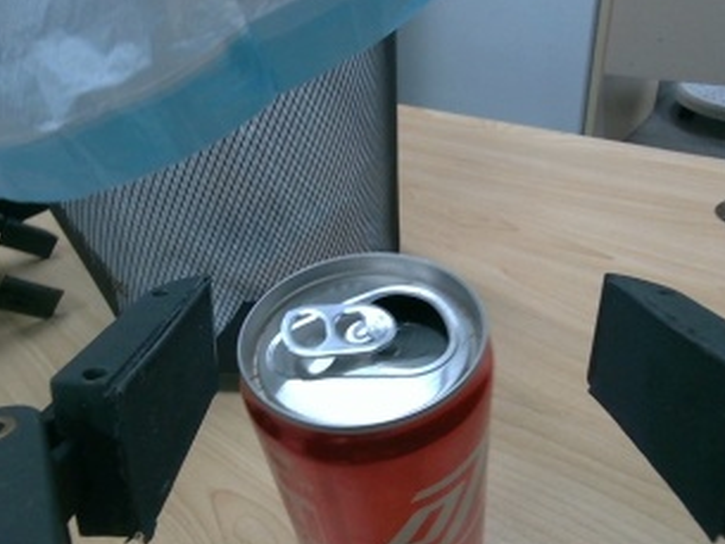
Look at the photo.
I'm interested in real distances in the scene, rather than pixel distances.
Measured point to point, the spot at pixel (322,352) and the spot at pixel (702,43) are 156 centimeters apart.
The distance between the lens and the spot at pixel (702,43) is 128 centimeters.
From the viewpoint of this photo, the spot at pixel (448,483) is 11 centimeters away.
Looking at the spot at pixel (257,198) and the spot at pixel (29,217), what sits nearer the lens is the spot at pixel (257,198).
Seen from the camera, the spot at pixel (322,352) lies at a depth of 11 centimeters.
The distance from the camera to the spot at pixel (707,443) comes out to 7 centimeters.
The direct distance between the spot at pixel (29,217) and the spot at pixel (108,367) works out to 51 centimeters.
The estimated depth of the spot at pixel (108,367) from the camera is 7 centimeters.
